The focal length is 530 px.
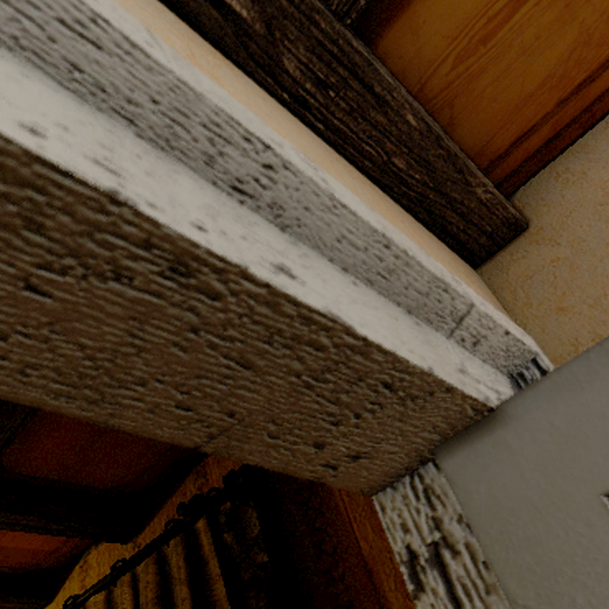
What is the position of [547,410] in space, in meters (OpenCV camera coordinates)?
(0.27, 0.13, 0.64)

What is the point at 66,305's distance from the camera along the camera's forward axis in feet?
1.24

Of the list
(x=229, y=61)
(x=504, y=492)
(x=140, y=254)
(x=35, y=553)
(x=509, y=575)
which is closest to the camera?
(x=140, y=254)

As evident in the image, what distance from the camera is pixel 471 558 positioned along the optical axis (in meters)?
0.65

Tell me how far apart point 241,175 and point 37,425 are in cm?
154

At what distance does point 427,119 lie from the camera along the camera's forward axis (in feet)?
3.88

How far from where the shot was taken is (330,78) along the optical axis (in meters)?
1.06

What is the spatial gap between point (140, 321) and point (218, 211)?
0.37 feet

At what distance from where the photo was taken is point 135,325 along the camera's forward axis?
1.35 feet

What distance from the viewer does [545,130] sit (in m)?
1.46

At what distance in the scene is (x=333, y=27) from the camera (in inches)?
39.2

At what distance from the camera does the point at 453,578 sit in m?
0.65

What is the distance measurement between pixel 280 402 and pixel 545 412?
1.03ft

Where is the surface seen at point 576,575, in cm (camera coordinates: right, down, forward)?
(27, 28, 55)

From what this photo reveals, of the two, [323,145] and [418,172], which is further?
[418,172]

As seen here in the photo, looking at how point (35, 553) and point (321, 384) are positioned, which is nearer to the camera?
point (321, 384)

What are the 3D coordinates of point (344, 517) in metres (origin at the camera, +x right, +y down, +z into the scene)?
(0.11, 0.62, 1.49)

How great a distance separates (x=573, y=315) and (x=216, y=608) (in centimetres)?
120

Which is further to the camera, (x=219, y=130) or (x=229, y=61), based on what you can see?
(x=229, y=61)

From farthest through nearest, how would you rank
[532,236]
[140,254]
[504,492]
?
[532,236] > [504,492] > [140,254]

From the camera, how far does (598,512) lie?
1.84 feet

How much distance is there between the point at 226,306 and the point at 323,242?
17 cm

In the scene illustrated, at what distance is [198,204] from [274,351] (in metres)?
0.15
